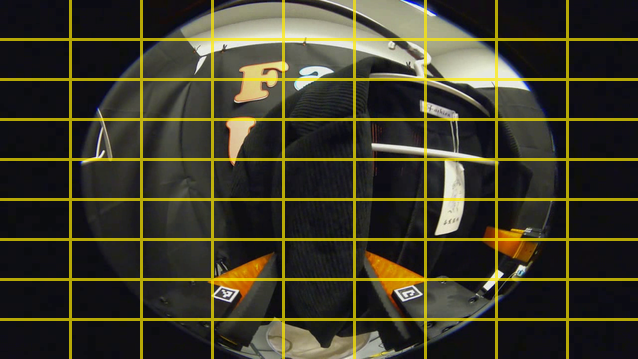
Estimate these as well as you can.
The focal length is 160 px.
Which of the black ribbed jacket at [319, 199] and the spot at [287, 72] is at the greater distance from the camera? the spot at [287, 72]
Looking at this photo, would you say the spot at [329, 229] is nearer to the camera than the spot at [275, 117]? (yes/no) yes
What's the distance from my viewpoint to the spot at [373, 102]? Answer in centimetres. around 14.0 centimeters
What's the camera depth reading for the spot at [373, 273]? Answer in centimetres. around 9.1 centimeters
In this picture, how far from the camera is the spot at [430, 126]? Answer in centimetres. around 12.4 centimeters
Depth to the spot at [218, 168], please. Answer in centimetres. around 71.5 centimeters
